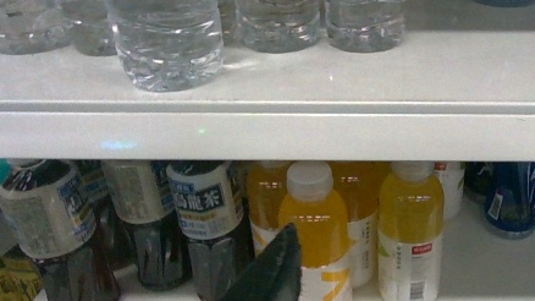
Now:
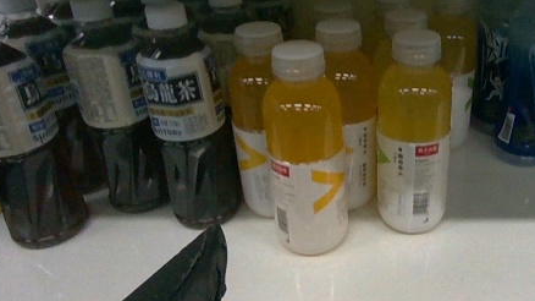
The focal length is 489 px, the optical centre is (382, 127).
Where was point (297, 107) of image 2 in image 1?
[308, 218]
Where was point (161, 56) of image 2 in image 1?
[190, 172]
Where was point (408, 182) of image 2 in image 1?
[406, 274]
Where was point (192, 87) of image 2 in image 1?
[216, 196]
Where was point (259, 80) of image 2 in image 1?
[274, 184]
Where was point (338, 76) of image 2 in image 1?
[344, 179]
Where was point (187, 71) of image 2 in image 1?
[212, 183]
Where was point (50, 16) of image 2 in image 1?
hidden
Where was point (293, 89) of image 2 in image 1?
[306, 206]
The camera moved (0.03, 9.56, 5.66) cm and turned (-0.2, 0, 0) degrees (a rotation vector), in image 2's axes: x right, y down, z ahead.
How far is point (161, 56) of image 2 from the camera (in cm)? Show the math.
Match in image 1: (190, 172)
Lens distortion: small
Without the rotation = (190, 172) rotated by (0.2, 0, 0) degrees = (190, 170)
Parallax in y = 170 − 56 = 114 px
Pixels from centre = 170 − 127 = 43 px
Depth = (focal length × move down − pixels from centre × move ahead) / parallax = (489 × 9.56 − 43 × 5.66) / 114 = (4674.84 − 243.38) / 114 = 4431.46 / 114 = 38.9 cm
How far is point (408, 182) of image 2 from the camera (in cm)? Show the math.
Match in image 1: (406, 274)
Lens distortion: small
Without the rotation = (406, 274) rotated by (0.2, 0, 0) degrees = (406, 272)
Parallax in y = 272 − 182 = 90 px
Pixels from centre = 272 − 127 = 145 px
Depth = (focal length × move down − pixels from centre × move ahead) / parallax = (489 × 9.56 − 145 × 5.66) / 90 = (4674.84 − 820.7) / 90 = 3854.14 / 90 = 42.8 cm
